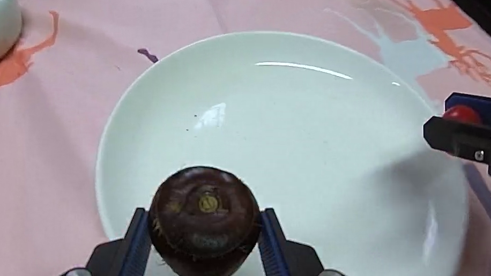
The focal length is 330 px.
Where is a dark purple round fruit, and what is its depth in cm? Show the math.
Pixel: (204, 216)
Endpoints: (159, 186), (245, 257)
Span in the image = √((245 − 159)² + (257 − 186)²) = 112 px
Actual span ≈ 4.1 cm
Distance from the camera = focal length × actual span ÷ span in the image = 330 × 4.1 ÷ 112 = 12.1 cm
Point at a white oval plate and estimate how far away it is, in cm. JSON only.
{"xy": [317, 126], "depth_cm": 24.8}
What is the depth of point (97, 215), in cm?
20.5
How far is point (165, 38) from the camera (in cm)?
32.6
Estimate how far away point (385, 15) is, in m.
0.37
